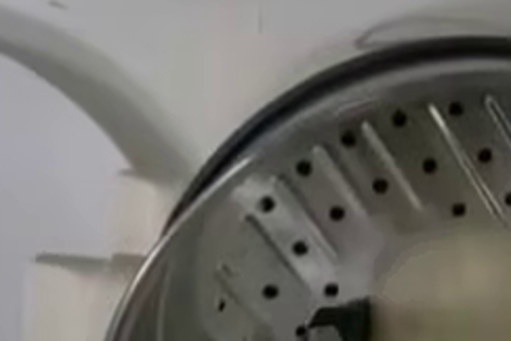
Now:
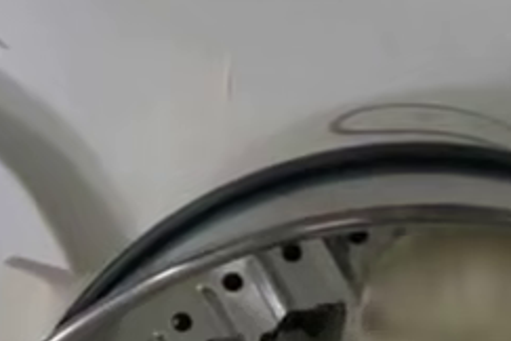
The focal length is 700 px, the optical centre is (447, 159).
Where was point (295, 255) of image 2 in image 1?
[351, 141]
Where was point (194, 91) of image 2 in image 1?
[229, 28]
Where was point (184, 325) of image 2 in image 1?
[268, 207]
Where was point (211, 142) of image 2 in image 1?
[248, 71]
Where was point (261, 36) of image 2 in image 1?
out of view
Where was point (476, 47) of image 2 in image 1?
out of view
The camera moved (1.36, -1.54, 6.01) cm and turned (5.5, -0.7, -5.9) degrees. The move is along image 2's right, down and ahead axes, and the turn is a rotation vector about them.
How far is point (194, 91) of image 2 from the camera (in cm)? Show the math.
In image 1: (229, 28)
Lens distortion: small
Without the rotation = (229, 28) rotated by (-5.5, 0.7, 5.9) degrees = (252, 76)
Shift in x = 252 − 194 = 58 px
Pixels from centre = 252 − 447 = -195 px
Depth = (focal length × move right − pixels from centre × move ahead) / shift = (700 × 1.36 − (-195) × 6.01) / 58 = (952 − (-1171.95)) / 58 = 2123.95 / 58 = 36.6 cm
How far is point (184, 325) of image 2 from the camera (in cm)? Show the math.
In image 1: (268, 207)
Lens distortion: small
Without the rotation = (268, 207) rotated by (-5.5, 0.7, 5.9) degrees = (268, 256)
Shift in x = 268 − 184 = 84 px
Pixels from centre = 268 − 447 = -179 px
Depth = (focal length × move right − pixels from centre × move ahead) / shift = (700 × 1.36 − (-179) × 6.01) / 84 = (952 − (-1075.79)) / 84 = 2027.79 / 84 = 24.1 cm
